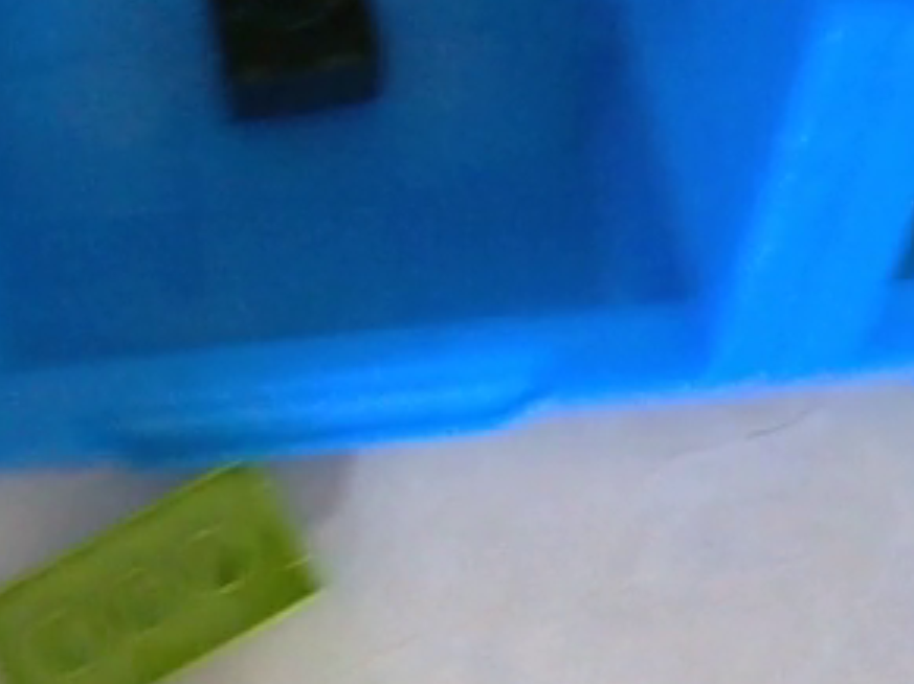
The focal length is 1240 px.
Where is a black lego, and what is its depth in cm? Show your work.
Position in the image: (287, 10)
Edge pixels: (208, 29), (372, 3)
Size in the image = √((372 − 208)² + (29 − 3)²) = 166 px
Actual size ≈ 3.2 cm
Depth = focal length × actual size ÷ size in the image = 1240 × 3.2 ÷ 166 = 23.9 cm
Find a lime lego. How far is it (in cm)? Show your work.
Position in the image: (142, 600)
Edge pixels: (107, 529), (184, 666)
Size in the image = √((184 − 107)² + (666 − 529)²) = 157 px
Actual size ≈ 3.1 cm
Depth = focal length × actual size ÷ size in the image = 1240 × 3.1 ÷ 157 = 24.5 cm
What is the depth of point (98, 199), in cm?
25.2
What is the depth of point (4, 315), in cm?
24.8
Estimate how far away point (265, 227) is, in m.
0.254
